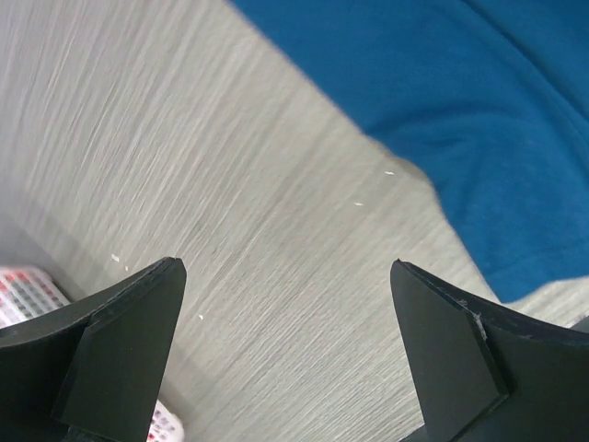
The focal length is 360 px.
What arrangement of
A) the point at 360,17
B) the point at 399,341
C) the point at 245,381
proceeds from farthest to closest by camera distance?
1. the point at 245,381
2. the point at 399,341
3. the point at 360,17

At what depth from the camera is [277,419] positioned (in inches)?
14.69

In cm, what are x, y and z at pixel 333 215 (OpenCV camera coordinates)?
(3.2, -0.7, 30.2)

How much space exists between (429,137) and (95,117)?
1.045ft

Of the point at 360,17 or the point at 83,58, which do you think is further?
the point at 83,58

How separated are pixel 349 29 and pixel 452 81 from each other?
0.08 metres

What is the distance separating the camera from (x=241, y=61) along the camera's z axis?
29.7 cm

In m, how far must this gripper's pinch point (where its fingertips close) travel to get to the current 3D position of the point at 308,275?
0.18

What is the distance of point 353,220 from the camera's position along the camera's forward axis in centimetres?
29.7

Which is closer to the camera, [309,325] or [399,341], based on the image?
[399,341]

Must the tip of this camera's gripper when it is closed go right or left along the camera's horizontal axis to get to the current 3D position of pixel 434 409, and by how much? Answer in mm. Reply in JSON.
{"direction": "right", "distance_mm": 44}

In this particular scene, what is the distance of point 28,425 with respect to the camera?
65 mm

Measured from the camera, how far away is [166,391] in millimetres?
420

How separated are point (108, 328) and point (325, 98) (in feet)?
0.79

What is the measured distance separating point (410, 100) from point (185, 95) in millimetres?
195

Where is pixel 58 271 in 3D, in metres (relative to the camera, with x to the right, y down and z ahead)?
(-0.288, 0.058, 0.434)

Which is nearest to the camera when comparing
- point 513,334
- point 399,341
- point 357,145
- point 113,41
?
point 513,334

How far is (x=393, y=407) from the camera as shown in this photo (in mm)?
325

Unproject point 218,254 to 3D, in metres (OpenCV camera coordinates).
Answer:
(-0.074, 0.030, 0.350)

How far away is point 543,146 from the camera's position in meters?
0.23

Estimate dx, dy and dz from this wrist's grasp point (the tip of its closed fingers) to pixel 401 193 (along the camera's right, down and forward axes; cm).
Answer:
(8.6, -4.1, 13.0)

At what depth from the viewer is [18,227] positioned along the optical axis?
44.0cm

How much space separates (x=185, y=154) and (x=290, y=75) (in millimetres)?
122

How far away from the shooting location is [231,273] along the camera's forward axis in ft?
1.15

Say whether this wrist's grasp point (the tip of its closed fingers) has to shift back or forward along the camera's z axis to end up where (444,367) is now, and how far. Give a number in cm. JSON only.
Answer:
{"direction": "back", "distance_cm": 5.1}

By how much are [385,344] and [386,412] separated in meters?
0.07

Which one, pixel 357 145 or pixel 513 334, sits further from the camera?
pixel 357 145
